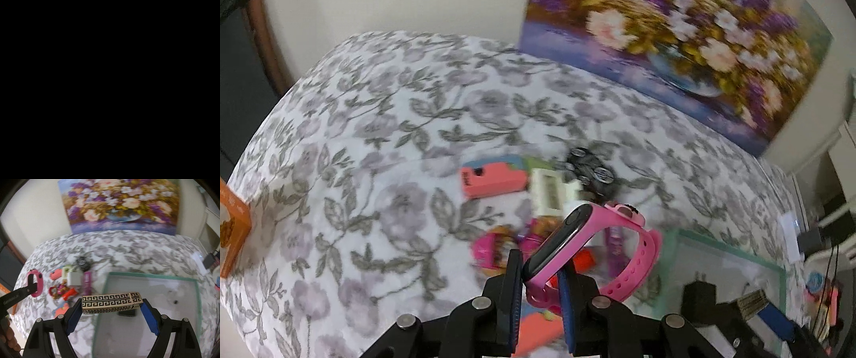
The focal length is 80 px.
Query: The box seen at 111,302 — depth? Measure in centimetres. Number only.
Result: 9.8
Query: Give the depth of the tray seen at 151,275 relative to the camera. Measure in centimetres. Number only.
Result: 20.7
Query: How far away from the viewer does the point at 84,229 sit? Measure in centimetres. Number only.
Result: 40.5
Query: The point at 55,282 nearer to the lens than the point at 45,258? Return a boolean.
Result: true
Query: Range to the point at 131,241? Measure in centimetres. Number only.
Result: 32.3
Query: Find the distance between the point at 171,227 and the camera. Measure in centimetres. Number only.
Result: 29.5
